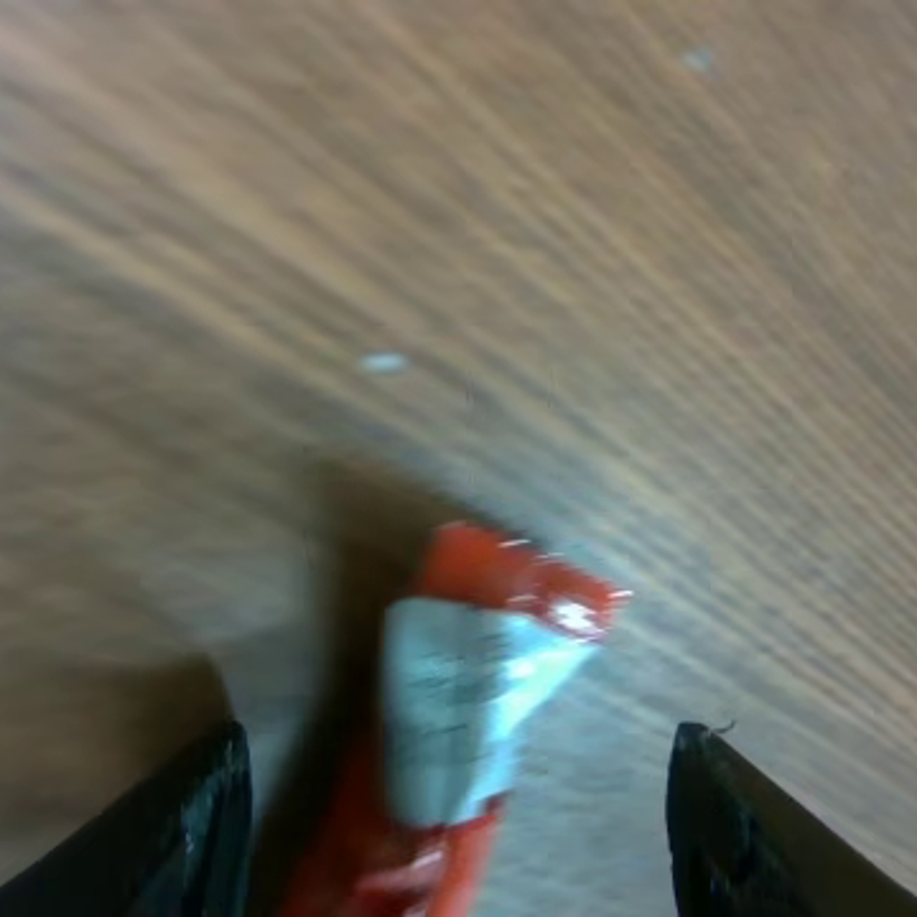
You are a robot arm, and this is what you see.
**What move do the gripper fingers need, in their own frame, to reach the red snack packet at [462, 701], in centimeters?**
It's 0.1 centimeters right, 0.7 centimeters up and 0.1 centimeters forward.

